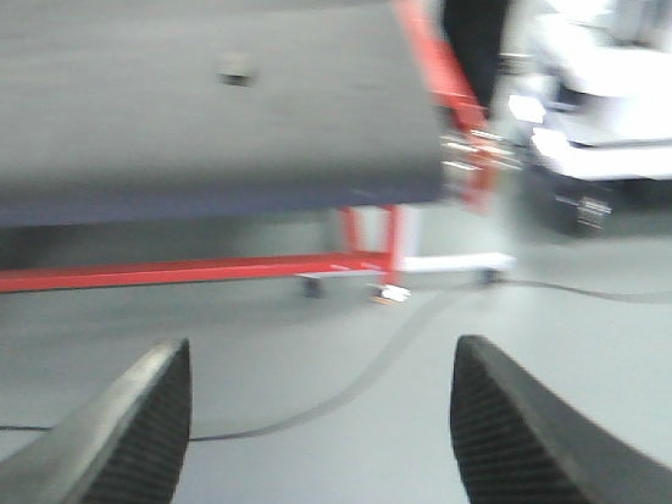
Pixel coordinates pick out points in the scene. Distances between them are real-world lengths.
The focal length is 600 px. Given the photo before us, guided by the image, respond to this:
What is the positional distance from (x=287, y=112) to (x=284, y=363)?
0.669 meters

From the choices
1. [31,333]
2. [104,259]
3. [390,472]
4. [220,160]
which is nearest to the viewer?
[220,160]

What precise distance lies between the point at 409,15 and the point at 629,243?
117.1cm

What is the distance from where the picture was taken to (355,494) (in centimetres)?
123.3

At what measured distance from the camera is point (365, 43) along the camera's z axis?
99.8 centimetres

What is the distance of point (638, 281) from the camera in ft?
5.735

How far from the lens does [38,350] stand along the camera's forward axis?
156.9cm

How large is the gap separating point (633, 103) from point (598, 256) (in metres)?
0.461

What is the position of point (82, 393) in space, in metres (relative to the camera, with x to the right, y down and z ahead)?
(-0.607, 0.339, 1.452)

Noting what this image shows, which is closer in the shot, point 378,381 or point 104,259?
point 378,381

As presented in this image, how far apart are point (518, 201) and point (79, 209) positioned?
167.7cm

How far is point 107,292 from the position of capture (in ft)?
5.716

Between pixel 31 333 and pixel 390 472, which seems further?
pixel 31 333

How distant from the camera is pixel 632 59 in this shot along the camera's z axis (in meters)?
1.665

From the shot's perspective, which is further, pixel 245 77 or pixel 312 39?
pixel 312 39

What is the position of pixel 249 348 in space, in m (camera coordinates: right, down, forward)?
(-0.186, 0.207, 1.302)

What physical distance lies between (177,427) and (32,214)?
0.700 m

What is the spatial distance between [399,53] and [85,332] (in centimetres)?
114.4

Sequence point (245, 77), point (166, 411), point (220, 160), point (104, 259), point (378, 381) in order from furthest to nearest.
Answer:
point (104, 259) > point (378, 381) > point (245, 77) > point (220, 160) > point (166, 411)

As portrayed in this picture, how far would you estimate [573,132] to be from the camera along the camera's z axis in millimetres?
1786

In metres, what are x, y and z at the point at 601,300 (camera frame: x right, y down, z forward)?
(0.727, 0.133, 1.686)

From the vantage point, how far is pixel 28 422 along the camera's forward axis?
139.3 centimetres

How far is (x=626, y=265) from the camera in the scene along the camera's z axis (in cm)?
180.5
